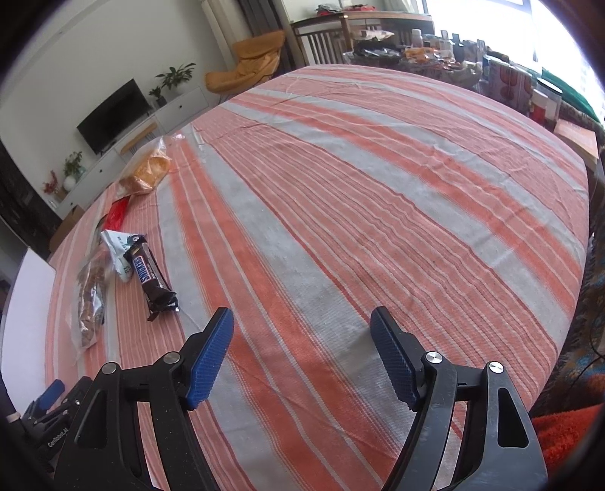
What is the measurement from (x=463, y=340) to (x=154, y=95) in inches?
120.43

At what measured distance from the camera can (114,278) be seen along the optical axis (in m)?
0.21

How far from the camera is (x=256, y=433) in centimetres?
9.9

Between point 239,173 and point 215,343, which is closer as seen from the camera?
point 215,343

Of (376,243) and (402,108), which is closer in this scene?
(376,243)

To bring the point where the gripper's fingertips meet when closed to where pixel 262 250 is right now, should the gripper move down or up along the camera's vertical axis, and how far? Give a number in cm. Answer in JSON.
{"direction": "up", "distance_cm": 3.7}

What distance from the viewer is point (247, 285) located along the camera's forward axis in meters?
0.16

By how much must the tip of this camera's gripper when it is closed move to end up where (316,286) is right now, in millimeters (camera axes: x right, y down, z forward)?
(9, -14, 15)

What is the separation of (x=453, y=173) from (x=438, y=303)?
124 millimetres

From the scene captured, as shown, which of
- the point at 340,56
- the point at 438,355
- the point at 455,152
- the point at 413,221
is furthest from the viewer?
the point at 340,56

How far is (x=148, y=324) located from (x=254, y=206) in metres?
0.14

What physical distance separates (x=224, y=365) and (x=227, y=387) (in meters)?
0.01

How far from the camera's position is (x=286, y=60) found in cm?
184.9

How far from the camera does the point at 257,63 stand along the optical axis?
56.47 inches

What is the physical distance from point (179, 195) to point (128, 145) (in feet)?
8.18

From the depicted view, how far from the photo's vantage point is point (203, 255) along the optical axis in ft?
0.61

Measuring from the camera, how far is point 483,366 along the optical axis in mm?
86

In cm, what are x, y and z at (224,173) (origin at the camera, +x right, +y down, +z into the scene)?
(-9.0, -9.3, 25.5)

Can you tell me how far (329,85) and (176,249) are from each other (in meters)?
0.39

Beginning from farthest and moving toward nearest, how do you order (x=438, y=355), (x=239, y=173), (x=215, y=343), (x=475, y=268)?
(x=239, y=173) → (x=475, y=268) → (x=215, y=343) → (x=438, y=355)

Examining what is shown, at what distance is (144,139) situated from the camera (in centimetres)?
195.4

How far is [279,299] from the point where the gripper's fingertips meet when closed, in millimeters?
22

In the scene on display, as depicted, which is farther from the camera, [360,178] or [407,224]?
[360,178]

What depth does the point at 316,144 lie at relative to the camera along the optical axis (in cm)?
23.7

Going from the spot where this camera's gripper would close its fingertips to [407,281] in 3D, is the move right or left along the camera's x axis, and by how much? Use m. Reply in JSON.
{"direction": "right", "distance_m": 0.064}

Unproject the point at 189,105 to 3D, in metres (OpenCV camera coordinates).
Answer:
(-1.252, -1.652, 2.046)

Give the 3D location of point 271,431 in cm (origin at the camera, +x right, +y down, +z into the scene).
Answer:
(-1.5, 9.9, 9.9)
